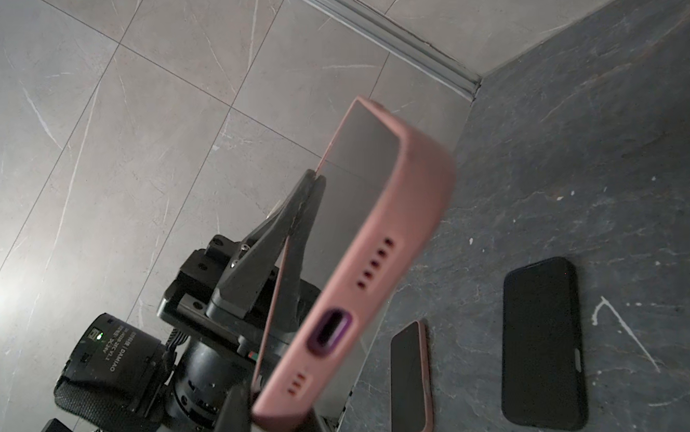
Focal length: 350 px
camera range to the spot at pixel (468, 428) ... 423 mm
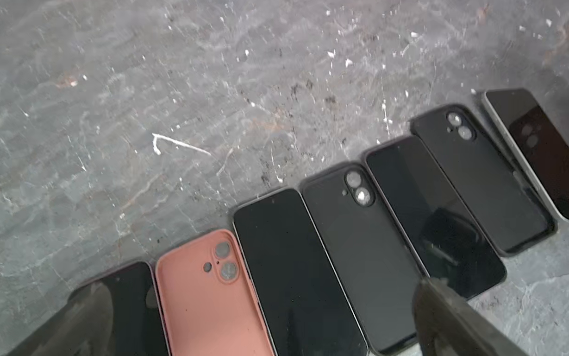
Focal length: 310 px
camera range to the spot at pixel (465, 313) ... 86 mm
